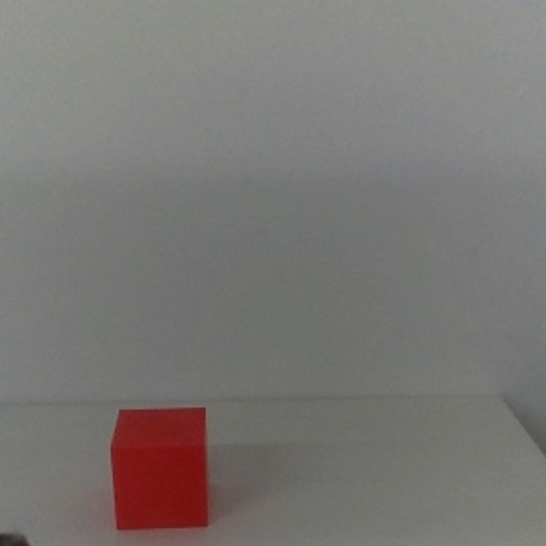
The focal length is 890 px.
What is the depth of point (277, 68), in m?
0.59
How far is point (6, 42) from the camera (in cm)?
58.1
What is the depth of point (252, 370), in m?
0.67
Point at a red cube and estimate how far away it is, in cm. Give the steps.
Pixel: (161, 467)
Edge pixels: (157, 408), (161, 528)
Apparent size = sqrt((161 - 157)^2 + (528 - 408)^2) = 120 px
Physical size ≈ 6.9 cm
Distance = focal length * physical size / apparent size = 890 * 6.9 / 120 = 51.2 cm
